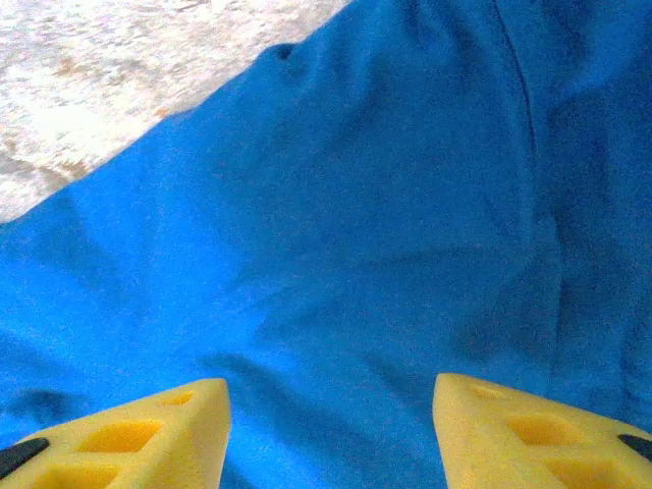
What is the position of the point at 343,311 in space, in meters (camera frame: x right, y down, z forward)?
(0.005, 0.019, 0.114)

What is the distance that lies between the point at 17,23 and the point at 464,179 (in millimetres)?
172

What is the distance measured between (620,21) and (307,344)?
0.109m

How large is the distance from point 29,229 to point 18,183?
0.025 m

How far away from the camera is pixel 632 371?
9.5 cm

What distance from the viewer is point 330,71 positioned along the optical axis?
103mm

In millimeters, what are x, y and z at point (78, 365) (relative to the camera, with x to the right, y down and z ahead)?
(-105, 51, 166)

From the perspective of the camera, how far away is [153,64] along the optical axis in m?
0.130

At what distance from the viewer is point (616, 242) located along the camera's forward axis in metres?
0.091

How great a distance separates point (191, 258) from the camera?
0.128 meters

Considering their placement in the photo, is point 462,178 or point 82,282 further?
point 82,282

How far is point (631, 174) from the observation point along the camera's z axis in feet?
0.284

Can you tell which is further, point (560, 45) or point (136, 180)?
point (136, 180)

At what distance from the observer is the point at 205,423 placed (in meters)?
0.078

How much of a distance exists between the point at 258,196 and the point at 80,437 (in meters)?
0.072

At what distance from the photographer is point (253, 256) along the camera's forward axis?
0.120 metres

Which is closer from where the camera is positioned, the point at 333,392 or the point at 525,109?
the point at 525,109

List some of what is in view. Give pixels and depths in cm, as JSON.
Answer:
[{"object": "cloth", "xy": [357, 234], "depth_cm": 10.9}]
